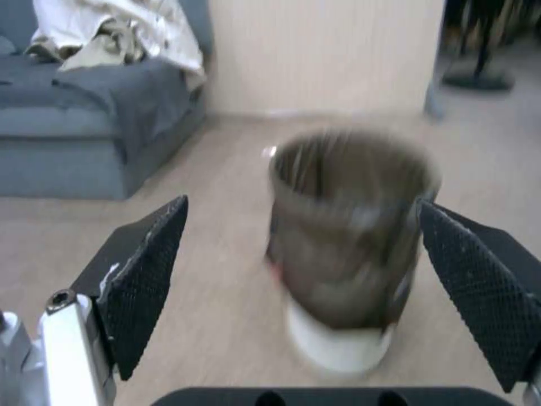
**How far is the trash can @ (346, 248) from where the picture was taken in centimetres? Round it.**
33

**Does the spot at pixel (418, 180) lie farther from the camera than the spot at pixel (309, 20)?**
no

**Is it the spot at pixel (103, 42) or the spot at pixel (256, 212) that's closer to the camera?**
spot at pixel (256, 212)

